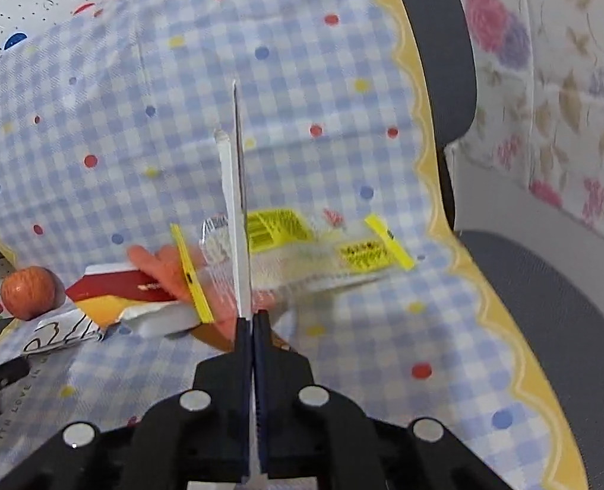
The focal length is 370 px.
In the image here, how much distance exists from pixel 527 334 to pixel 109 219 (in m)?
0.432

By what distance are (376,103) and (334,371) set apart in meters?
0.266

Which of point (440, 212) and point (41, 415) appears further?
point (440, 212)

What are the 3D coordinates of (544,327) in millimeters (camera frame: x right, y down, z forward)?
(197, 65, 240)

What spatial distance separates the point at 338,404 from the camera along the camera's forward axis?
7.5 centimetres

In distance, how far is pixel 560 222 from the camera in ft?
1.556

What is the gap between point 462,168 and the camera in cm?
69.4

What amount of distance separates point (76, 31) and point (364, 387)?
1.512 feet

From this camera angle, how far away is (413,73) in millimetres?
347

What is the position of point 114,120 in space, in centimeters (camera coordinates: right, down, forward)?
(-19.6, -13.6, 33.9)

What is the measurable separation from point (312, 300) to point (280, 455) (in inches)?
10.86

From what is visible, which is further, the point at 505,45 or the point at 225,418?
the point at 505,45

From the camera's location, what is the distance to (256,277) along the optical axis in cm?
28.6

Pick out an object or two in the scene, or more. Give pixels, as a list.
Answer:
- thin white card (233, 196)

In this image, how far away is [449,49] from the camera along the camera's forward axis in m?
0.339

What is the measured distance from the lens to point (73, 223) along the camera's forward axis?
1.221 feet

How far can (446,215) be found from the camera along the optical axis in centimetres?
41.2

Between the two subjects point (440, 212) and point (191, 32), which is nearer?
point (191, 32)
